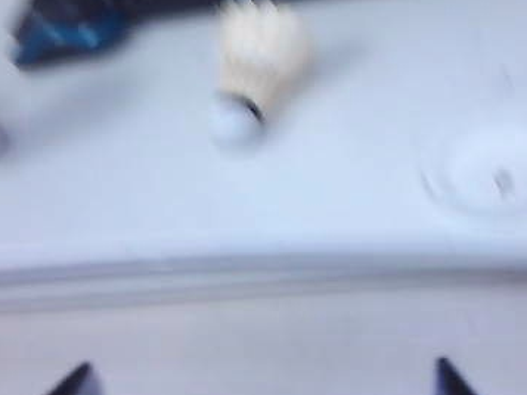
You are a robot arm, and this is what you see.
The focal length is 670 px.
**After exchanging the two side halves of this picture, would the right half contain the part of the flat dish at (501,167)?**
no

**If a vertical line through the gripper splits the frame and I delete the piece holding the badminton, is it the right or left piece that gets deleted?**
left

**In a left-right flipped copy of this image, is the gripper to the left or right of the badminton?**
left

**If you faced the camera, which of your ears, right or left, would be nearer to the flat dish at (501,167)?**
left

